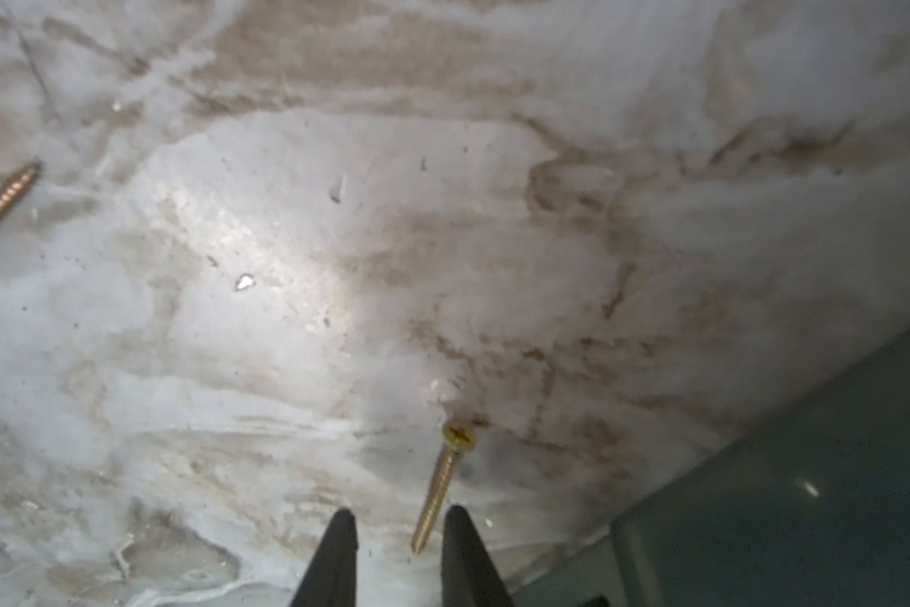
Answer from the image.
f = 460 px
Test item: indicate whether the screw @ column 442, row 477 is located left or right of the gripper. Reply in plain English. Relative to the end effector, the screw @ column 442, row 477 falls on the right.
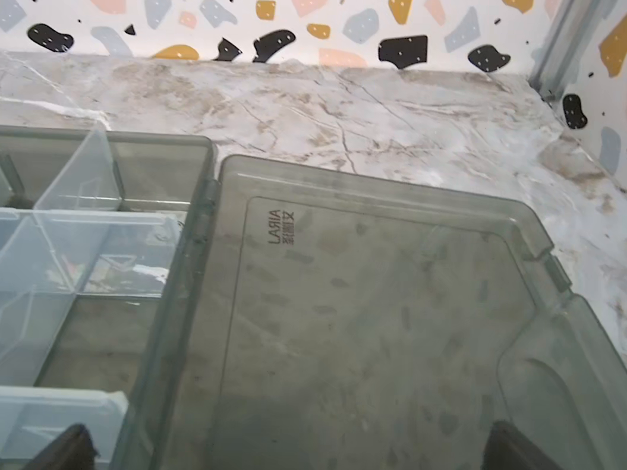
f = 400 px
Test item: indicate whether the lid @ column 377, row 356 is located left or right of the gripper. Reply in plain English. Relative to the end effector, the lid @ column 377, row 356 falls on the right.
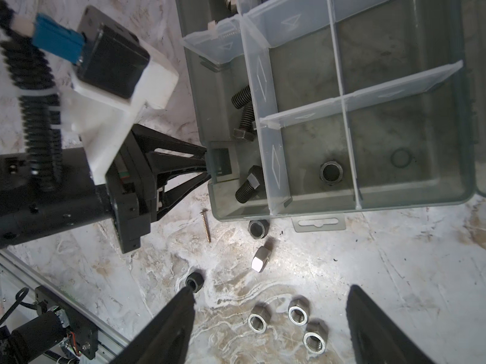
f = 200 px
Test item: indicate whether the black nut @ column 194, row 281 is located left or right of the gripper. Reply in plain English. Relative to the end effector, the black nut @ column 194, row 281 falls on the left.
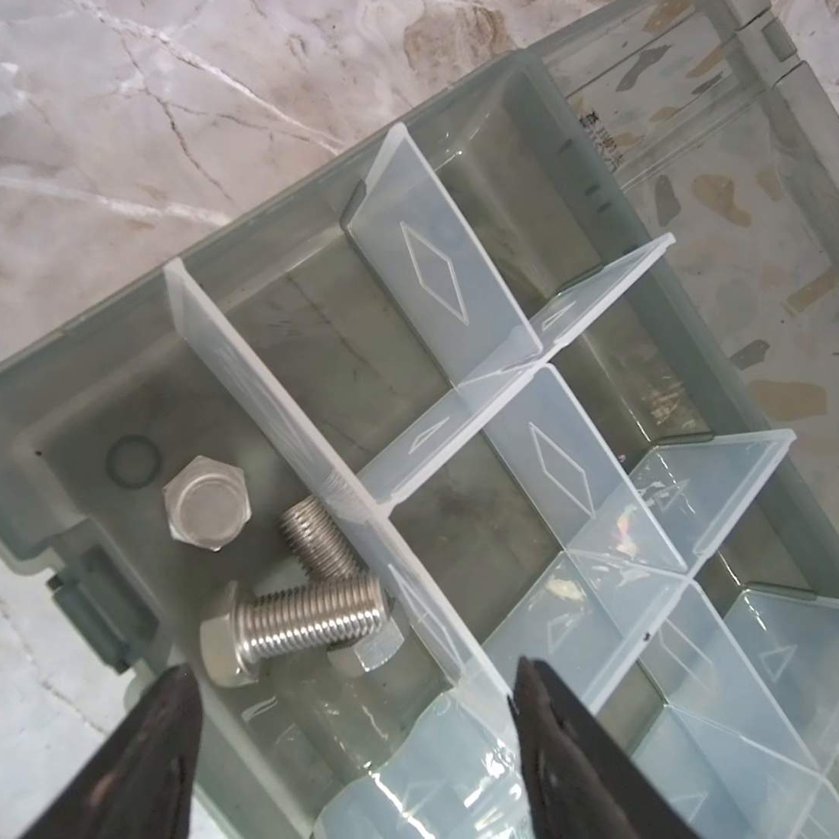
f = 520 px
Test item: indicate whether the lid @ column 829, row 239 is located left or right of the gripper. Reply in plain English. Relative to the end effector, the lid @ column 829, row 239 falls on the right.
